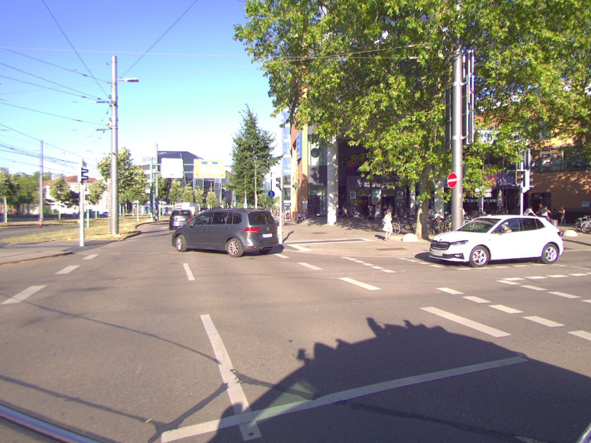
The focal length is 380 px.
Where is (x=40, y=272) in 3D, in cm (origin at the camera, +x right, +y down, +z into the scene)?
(-578, 112, 897)

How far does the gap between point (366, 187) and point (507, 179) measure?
74.5 feet

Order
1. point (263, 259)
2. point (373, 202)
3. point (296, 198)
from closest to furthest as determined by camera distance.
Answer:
1. point (263, 259)
2. point (373, 202)
3. point (296, 198)

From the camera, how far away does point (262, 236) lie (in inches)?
507

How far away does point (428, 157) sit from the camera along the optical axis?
16.8 m

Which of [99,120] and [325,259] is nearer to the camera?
[325,259]

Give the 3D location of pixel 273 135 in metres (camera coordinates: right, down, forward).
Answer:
(-1.44, -5.52, 25.41)

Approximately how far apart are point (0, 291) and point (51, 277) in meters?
1.41

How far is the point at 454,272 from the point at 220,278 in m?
5.55

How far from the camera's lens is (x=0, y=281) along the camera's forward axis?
26.1ft

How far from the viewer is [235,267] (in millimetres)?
9972

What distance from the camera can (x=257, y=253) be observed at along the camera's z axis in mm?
13504

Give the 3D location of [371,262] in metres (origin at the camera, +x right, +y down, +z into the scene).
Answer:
(2.25, 1.16, 11.09)

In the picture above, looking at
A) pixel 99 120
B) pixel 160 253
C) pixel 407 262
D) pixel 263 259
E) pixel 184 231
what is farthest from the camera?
pixel 99 120

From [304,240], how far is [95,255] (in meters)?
9.34

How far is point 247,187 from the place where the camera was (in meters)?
37.1

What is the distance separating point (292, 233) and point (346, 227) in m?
5.98

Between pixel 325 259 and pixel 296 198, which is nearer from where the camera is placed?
pixel 325 259

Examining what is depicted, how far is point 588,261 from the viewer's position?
10.9m

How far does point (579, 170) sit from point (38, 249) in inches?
2317

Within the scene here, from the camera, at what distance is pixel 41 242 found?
15982 mm

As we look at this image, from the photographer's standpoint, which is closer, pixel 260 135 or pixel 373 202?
pixel 260 135

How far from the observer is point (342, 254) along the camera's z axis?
13.4 m
